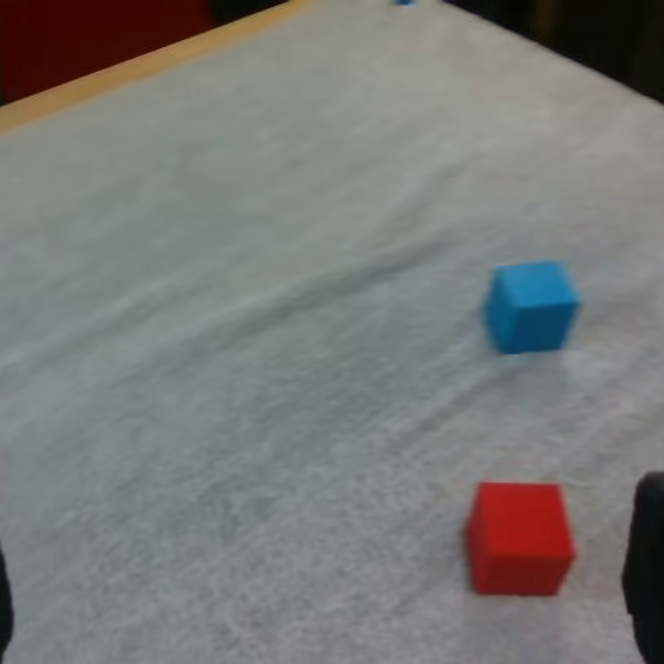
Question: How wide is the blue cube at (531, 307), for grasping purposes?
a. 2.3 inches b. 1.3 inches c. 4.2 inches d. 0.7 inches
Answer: a.

